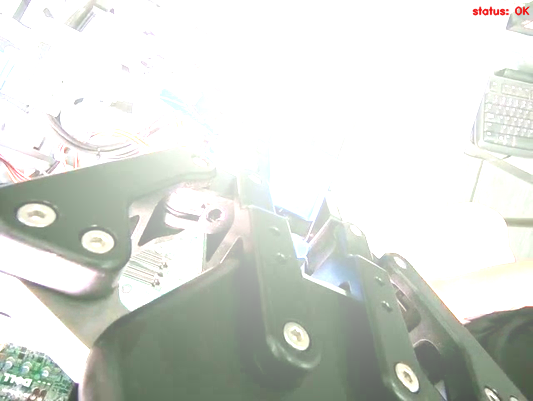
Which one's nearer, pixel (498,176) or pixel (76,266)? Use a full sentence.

Between pixel (76,266) and pixel (498,176), the nearer to the camera turns out to be pixel (76,266).

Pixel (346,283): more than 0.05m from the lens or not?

yes

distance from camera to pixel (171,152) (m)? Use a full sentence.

The distance from the camera to pixel (171,152) comes out to 0.108m.

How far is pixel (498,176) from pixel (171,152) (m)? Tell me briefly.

The distance separating pixel (498,176) and pixel (171,152) is roughly 1.843m.

